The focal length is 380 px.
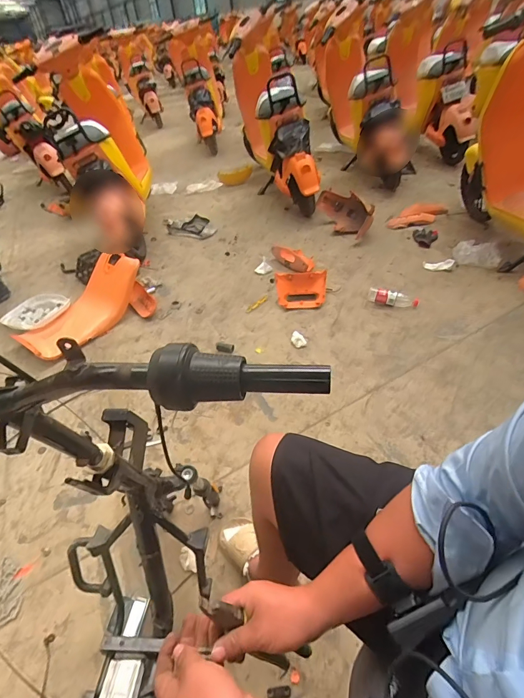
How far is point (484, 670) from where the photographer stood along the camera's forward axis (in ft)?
1.034

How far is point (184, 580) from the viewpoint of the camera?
951mm

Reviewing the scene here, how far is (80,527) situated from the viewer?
1.066 m

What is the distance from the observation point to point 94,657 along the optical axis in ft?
2.753

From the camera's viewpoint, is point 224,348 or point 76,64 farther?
point 76,64

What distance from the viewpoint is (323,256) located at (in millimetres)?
2182

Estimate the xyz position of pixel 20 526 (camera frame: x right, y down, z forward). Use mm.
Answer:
(-718, 528, 1096)

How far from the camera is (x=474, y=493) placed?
1.211 ft

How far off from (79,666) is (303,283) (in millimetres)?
1557

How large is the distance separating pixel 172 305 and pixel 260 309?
45.9 cm

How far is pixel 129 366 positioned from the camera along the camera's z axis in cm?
29.5

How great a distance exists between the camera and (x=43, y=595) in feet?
3.098

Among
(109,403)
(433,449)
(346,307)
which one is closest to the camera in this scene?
(433,449)

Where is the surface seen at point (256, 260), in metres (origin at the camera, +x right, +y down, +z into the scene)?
(-0.031, -0.508, 2.172)

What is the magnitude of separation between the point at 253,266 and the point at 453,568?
1.899 m

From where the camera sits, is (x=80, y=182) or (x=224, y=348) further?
(x=80, y=182)

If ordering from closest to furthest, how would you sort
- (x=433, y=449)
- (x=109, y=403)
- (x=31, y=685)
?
(x=31, y=685), (x=433, y=449), (x=109, y=403)

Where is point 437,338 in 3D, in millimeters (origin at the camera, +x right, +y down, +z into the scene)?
(726, -45, 1554)

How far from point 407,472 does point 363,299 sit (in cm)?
135.6

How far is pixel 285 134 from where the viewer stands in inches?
92.70

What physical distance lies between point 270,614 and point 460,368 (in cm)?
125.4

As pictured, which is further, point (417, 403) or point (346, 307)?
point (346, 307)

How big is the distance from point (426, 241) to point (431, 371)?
3.724 ft
